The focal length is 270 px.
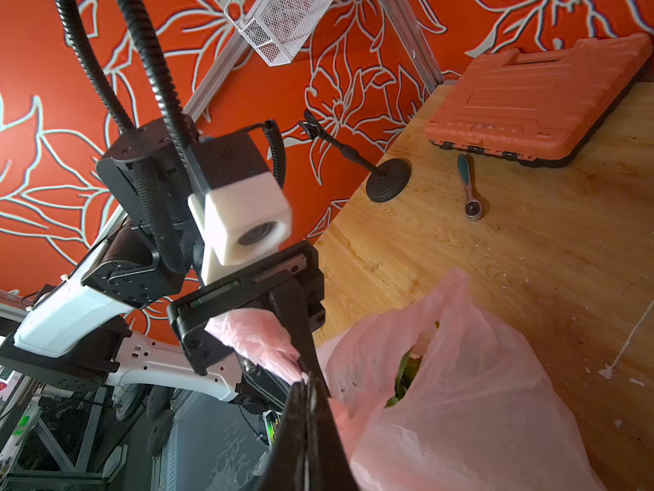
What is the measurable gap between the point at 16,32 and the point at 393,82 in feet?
2.520

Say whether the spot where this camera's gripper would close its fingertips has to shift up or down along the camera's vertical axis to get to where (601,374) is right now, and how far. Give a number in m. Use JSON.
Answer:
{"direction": "down", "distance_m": 0.081}

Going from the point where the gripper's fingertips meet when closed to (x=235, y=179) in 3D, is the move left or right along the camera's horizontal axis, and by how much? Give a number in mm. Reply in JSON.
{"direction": "left", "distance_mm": 32}

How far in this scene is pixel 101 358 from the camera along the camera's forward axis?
1.139 ft

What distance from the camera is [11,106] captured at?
0.435 meters

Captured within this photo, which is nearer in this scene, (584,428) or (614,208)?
(584,428)

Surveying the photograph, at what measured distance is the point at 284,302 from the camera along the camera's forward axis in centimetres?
16.2

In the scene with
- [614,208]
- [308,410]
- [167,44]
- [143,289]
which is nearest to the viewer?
[308,410]

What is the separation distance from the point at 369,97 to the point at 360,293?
0.483 m

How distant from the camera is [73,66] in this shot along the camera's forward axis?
1.480ft

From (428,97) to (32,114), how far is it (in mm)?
865

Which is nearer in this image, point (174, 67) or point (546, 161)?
point (546, 161)

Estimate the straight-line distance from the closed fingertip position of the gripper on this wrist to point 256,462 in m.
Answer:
0.607

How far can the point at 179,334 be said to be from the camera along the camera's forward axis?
150mm

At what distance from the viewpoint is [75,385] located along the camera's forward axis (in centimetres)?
33.8

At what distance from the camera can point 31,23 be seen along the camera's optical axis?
40.7 cm

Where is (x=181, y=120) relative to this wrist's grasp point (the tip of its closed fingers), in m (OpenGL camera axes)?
(-0.056, 0.099, -0.016)

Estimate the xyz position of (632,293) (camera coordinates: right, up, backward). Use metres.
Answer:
(0.343, -0.050, -0.338)

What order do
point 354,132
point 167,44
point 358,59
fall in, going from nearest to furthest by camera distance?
point 167,44, point 358,59, point 354,132

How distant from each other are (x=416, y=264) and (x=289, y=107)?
444 mm

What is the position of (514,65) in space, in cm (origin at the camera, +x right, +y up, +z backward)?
(34.3, 30.9, -52.4)

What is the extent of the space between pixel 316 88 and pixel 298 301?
629mm

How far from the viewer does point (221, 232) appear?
10.4 centimetres

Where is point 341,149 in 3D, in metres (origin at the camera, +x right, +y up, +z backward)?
(0.029, 0.195, -0.596)

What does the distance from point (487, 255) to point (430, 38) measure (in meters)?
0.537

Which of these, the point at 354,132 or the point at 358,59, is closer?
the point at 358,59

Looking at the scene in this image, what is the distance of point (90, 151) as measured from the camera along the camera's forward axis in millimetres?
511
